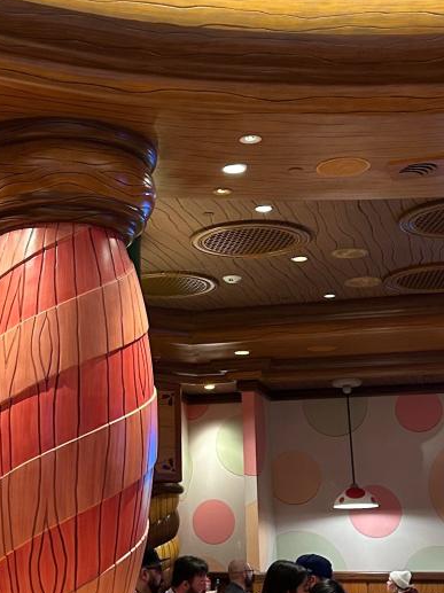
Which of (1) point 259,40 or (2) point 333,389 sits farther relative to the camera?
(2) point 333,389

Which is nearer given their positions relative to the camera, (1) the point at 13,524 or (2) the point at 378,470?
(1) the point at 13,524

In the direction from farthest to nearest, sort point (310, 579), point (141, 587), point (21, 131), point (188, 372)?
point (188, 372) > point (141, 587) > point (21, 131) > point (310, 579)

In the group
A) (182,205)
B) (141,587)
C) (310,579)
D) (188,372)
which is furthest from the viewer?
(188,372)

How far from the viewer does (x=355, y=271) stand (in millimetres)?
9690

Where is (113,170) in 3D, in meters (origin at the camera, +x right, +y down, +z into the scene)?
(-0.55, -0.64, 5.48)

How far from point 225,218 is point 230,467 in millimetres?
4883

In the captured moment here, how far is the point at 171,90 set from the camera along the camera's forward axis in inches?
203

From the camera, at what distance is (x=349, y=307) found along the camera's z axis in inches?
421

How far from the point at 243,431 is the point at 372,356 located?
5.46ft

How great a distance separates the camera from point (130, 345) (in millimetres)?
5271

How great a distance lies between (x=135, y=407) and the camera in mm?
5215

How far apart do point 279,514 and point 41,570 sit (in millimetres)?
8098

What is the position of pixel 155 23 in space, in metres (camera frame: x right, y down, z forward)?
(-0.30, -1.24, 4.93)

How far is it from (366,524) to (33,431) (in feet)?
27.0

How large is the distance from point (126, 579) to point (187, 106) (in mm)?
2305

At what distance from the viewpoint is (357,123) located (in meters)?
5.64

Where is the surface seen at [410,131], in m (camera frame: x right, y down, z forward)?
(0.99, -0.87, 5.82)

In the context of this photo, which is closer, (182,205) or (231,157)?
(231,157)

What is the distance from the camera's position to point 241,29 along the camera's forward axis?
504cm

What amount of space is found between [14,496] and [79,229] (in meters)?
1.31

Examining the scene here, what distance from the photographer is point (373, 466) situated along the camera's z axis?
12.7 metres

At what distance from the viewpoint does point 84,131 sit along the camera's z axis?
17.9 feet
